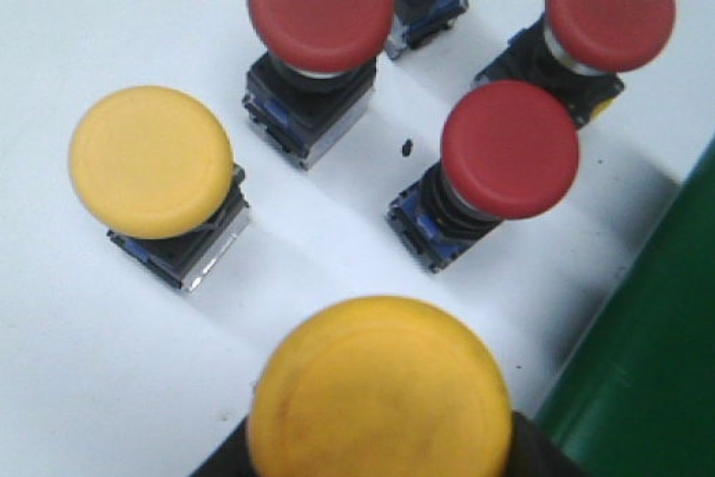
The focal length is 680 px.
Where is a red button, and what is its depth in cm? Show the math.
Position in the image: (511, 152)
Endpoints: (509, 80), (509, 217)
Span in the image = 217 - 80 = 137 px
Physical span ≈ 3.7 cm
Distance from the camera = focal length × physical span / span in the image = 680 × 3.7 / 137 = 18.4 cm
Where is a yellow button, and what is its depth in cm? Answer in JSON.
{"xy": [382, 418], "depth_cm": 10.0}
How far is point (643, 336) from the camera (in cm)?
18.5
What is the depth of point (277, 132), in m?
0.234
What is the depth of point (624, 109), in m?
0.273
